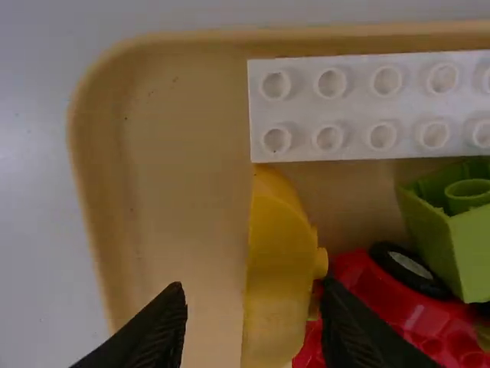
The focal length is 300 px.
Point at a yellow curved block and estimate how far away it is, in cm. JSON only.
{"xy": [286, 260], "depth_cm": 8.7}
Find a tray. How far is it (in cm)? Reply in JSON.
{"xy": [158, 126], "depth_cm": 10.6}
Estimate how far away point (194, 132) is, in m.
0.107
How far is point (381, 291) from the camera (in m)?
0.096
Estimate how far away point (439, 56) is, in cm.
8.9
